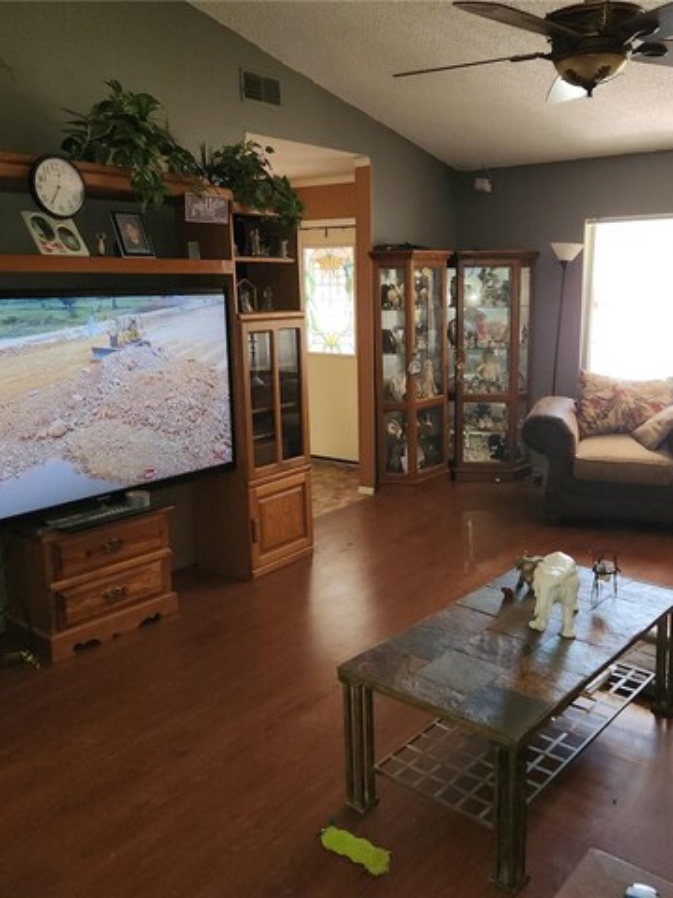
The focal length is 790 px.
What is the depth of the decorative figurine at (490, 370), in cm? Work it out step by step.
Edges: (491, 351), (489, 393)
Real span ≈ 31.6 cm
Span in the image = sqrt((491 - 489)^2 + (393 - 351)^2) = 42 px
Depth = focal length * real span / span in the image = 790 * 31.6 / 42 = 594.4 cm
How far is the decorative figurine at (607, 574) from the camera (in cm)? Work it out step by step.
Edges: (609, 553), (609, 594)
Real span ≈ 14.3 cm
Span in the image = 594 - 553 = 41 px
Depth = focal length * real span / span in the image = 790 * 14.3 / 41 = 275.5 cm
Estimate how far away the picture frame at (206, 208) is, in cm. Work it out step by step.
Edges: (183, 208), (229, 208)
Real span ≈ 20.3 cm
Span in the image = 229 - 183 = 46 px
Depth = focal length * real span / span in the image = 790 * 20.3 / 46 = 348.6 cm
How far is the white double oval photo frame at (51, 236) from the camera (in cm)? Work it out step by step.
Edges: (21, 212), (89, 255)
Real span ≈ 31.6 cm
Span in the image = sqrt((89 - 21)^2 + (255 - 212)^2) = 80 px
Depth = focal length * real span / span in the image = 790 * 31.6 / 80 = 312.1 cm
